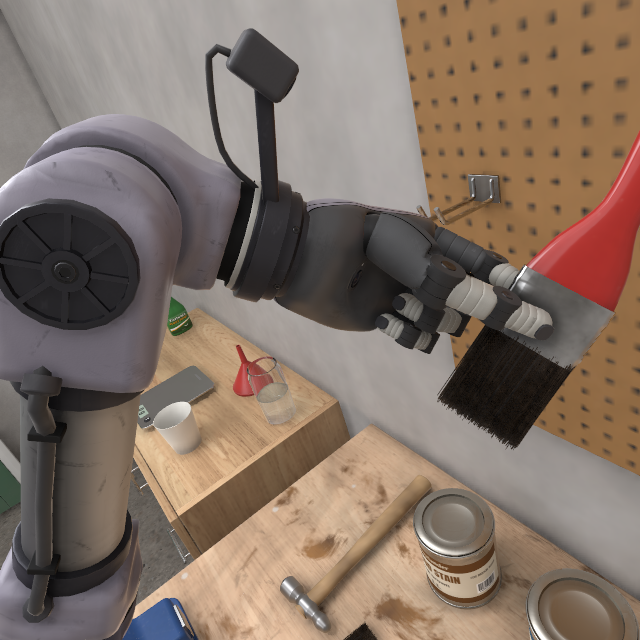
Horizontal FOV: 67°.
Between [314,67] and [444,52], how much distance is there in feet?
0.790

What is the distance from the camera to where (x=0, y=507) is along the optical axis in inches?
97.44

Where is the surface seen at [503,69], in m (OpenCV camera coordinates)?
(0.157, -0.214, 0.413)

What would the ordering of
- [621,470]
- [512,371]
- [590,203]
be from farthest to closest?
[621,470] > [590,203] > [512,371]

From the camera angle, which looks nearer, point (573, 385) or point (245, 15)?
point (573, 385)

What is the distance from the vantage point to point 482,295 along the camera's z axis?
0.243 metres

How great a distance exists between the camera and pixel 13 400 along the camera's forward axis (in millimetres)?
2470

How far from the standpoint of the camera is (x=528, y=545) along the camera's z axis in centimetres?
74.5

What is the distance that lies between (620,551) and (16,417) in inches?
107.11

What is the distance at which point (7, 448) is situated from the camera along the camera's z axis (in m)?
2.405

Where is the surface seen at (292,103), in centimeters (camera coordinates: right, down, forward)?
(-4.1, -32.2, 71.7)

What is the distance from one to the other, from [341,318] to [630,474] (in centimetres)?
47.2

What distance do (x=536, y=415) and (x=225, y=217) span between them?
0.646ft

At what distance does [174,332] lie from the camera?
1681mm

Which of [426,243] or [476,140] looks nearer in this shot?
[426,243]

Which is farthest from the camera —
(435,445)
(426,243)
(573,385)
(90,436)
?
(435,445)

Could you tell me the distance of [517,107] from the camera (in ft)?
1.377

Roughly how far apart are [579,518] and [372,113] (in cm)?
60.6

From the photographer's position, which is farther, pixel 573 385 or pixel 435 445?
pixel 435 445

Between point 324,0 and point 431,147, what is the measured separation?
0.744 feet

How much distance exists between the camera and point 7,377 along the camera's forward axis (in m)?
0.173

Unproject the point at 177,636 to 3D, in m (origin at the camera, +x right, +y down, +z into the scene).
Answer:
(-0.206, 0.457, 0.697)

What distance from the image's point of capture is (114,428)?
205 mm
